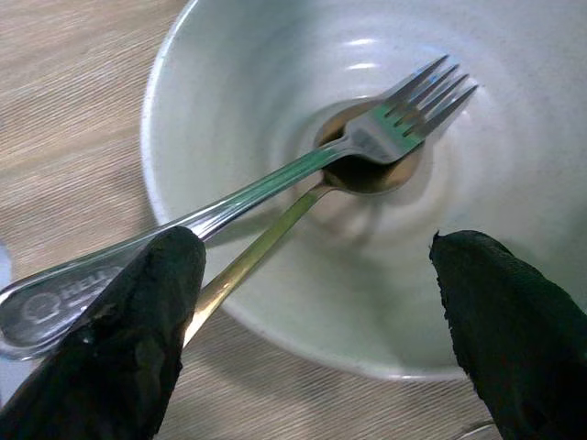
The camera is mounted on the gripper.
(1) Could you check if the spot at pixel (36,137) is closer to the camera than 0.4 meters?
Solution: Yes.
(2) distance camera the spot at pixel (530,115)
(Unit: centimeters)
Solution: 13.5 centimeters.
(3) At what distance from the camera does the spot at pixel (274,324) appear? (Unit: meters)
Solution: 0.102 meters.
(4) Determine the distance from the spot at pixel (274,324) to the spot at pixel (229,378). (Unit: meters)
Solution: 0.063 meters.
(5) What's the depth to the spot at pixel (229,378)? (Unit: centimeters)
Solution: 14.9 centimeters.
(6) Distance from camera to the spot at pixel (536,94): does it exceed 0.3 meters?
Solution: No.
